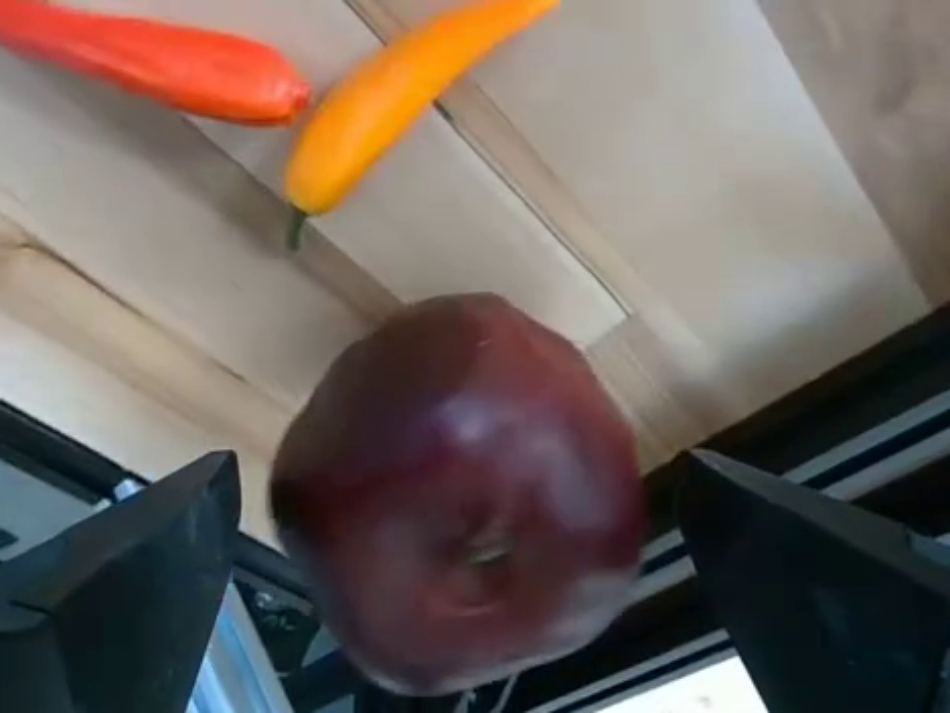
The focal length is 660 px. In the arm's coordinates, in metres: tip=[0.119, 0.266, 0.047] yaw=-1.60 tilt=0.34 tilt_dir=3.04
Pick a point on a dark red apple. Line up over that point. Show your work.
Dark red apple: pixel (456, 446)
Going straight down, the gripper lands at: (471, 478)
Error right in the image ≈ -0.003 m
Error up in the image ≈ 0.014 m
Image right, in the arm's axes = (cos(yaw), sin(yaw)) = (cos(-1.60), sin(-1.60)) = (-0.029, -1.000)
Image up, in the arm's axes = (-sin(yaw), cos(yaw)) = (1.000, -0.029)
Move = error right * image right + error up * image up = -0.003 * (-0.029, -1.000) + 0.014 * (1.000, -0.029) = (0.014, 0.003) m
New position = tip + move = (0.119, 0.266) + (0.014, 0.003) = (0.133, 0.269) m
Length of the move = sqrt(0.014^2 + 0.003^2) = 0.014 m
Lined up to begin with (within 0.02 m)? 0.014 < 0.02, so yes
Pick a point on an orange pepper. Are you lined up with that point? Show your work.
Orange pepper: pixel (396, 92)
Going straight down, the gripper lands at: (471, 478)
Error right in the image ≈ -0.014 m
Error up in the image ≈ 0.049 m
Image right, in the arm's axes = (cos(yaw), sin(yaw)) = (cos(-1.60), sin(-1.60)) = (-0.029, -1.000)
Image up, in the arm's axes = (-sin(yaw), cos(yaw)) = (1.000, -0.029)
Move = error right * image right + error up * image up = -0.014 * (-0.029, -1.000) + 0.049 * (1.000, -0.029) = (0.049, 0.013) m
New position = tip + move = (0.119, 0.266) + (0.049, 0.013) = (0.168, 0.279) m
Length of the move = sqrt(0.049^2 + 0.013^2) = 0.051 m
Lined up (within 0.02 m)? 0.051 >= 0.02, so no
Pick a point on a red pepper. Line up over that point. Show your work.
Red pepper: pixel (134, 63)
Going straight down, the gripper lands at: (471, 478)
Error right in the image ≈ -0.059 m
Error up in the image ≈ 0.052 m
Image right, in the arm's axes = (cos(yaw), sin(yaw)) = (cos(-1.60), sin(-1.60)) = (-0.029, -1.000)
Image up, in the arm's axes = (-sin(yaw), cos(yaw)) = (1.000, -0.029)
Move = error right * image right + error up * image up = -0.059 * (-0.029, -1.000) + 0.052 * (1.000, -0.029) = (0.054, 0.057) m
New position = tip + move = (0.119, 0.266) + (0.054, 0.057) = (0.173, 0.323) m
Length of the move = sqrt(0.054^2 + 0.057^2) = 0.079 m
Lined up to begin with (within 0.02 m)? 0.079 >= 0.02, so no
